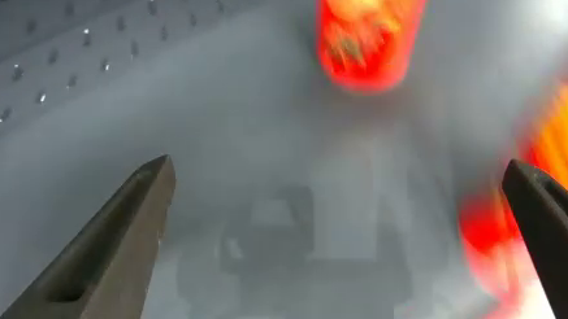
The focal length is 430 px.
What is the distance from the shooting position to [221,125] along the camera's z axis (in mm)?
306

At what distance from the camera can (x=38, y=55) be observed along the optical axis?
29.9 centimetres

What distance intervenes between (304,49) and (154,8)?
11.4 cm

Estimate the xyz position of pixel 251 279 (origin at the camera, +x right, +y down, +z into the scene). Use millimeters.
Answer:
(-19, 72, 249)

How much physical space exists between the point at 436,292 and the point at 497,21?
0.752 feet

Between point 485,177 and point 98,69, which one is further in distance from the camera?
point 98,69

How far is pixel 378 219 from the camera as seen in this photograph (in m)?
0.260

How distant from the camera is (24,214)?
0.285 m

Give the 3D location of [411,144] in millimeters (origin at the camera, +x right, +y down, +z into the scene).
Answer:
(88, -10, 285)

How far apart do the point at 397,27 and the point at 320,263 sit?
156 millimetres

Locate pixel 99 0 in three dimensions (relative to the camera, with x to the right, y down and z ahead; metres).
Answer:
(-0.122, -0.106, 0.299)

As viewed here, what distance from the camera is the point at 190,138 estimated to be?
303 mm

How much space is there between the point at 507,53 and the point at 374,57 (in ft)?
0.373

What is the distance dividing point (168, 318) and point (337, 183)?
13.2 centimetres

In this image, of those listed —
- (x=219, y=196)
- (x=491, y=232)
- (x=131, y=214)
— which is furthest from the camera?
(x=219, y=196)

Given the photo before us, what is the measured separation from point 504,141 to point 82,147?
292 millimetres

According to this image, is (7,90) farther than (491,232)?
Yes

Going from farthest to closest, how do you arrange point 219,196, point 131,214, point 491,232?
point 219,196 → point 491,232 → point 131,214

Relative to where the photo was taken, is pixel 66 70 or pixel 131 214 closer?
pixel 131 214

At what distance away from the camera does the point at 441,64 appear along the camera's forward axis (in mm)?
317

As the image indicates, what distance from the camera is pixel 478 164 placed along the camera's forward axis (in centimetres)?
27.2

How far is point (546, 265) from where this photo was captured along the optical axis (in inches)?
3.90

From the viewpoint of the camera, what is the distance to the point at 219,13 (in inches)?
13.95
